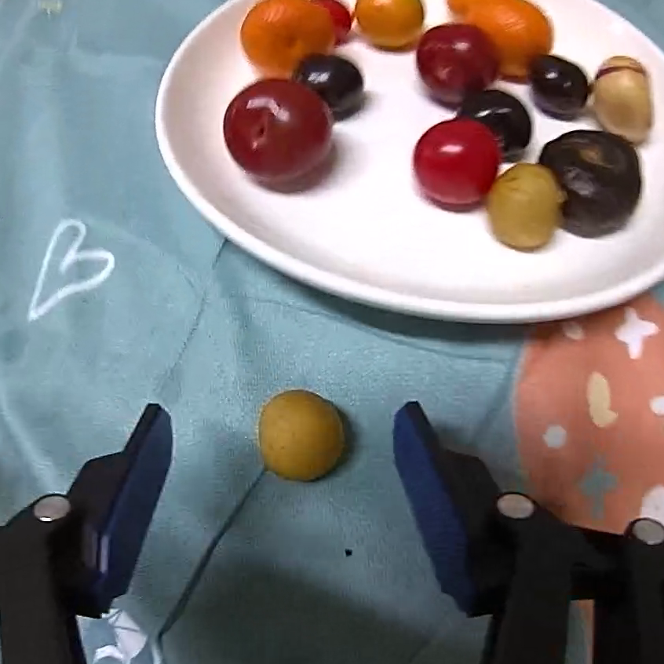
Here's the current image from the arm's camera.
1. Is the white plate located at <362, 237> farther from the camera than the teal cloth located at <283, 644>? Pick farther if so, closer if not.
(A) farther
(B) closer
A
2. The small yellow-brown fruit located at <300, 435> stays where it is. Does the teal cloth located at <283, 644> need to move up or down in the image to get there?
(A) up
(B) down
A
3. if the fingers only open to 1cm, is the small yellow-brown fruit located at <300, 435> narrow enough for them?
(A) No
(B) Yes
A
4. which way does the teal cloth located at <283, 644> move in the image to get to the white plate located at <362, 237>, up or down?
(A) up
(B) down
A
